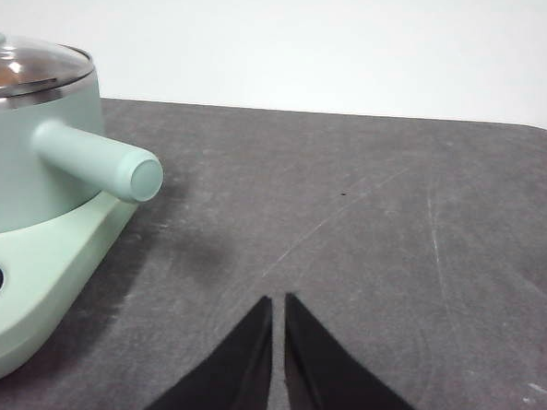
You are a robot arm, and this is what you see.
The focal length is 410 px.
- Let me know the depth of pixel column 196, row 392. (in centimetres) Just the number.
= 7.3
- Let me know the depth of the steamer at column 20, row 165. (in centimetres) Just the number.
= 26.1
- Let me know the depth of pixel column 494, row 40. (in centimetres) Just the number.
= 64.2
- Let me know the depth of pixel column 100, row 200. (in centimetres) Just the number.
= 31.5
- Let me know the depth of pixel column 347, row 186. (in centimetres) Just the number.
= 48.1
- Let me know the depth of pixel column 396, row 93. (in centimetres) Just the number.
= 69.4
